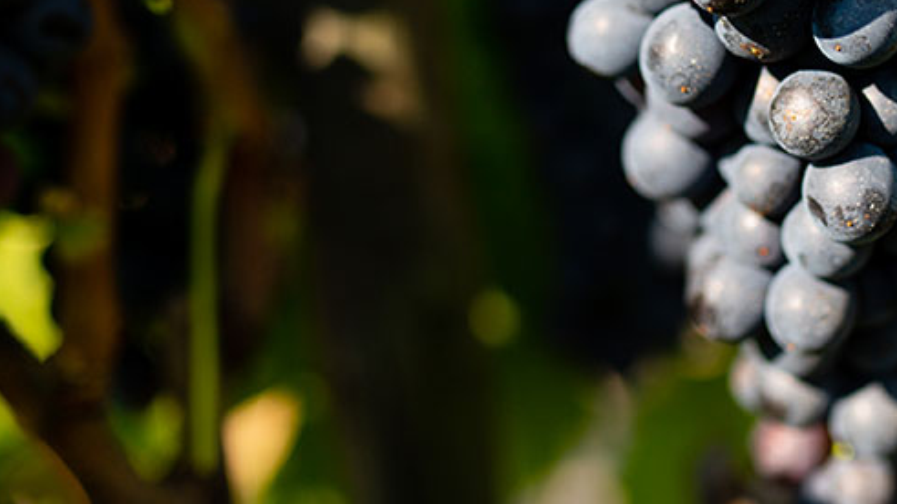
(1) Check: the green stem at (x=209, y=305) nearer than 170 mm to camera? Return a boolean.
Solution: False
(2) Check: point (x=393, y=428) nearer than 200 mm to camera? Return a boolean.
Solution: False
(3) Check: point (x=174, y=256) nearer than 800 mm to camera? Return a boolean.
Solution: True
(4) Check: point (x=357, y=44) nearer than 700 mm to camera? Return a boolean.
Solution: True
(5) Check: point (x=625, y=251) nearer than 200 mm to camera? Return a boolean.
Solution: False
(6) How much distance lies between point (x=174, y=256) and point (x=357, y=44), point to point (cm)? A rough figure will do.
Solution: 6
